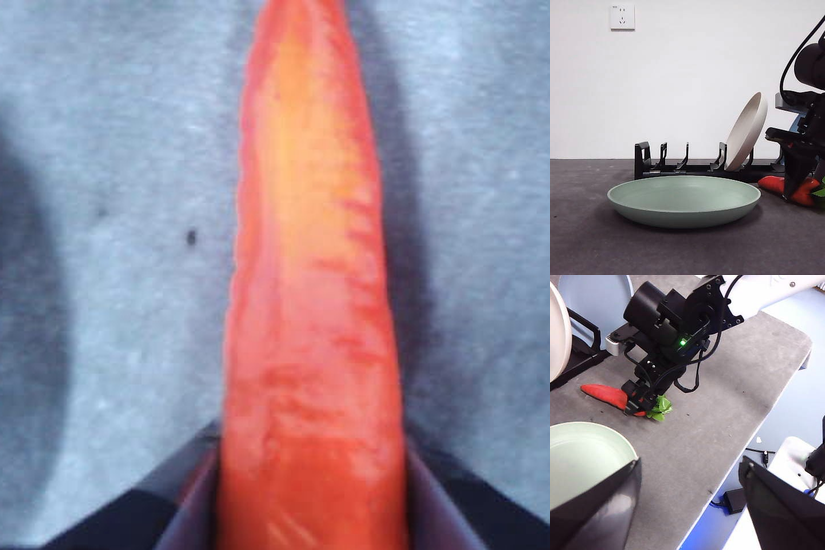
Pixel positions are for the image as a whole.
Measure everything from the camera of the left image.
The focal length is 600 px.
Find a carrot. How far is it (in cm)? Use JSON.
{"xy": [310, 346], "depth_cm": 10.2}
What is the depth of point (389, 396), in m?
0.104
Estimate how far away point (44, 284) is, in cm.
15.3
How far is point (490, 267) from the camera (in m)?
0.134
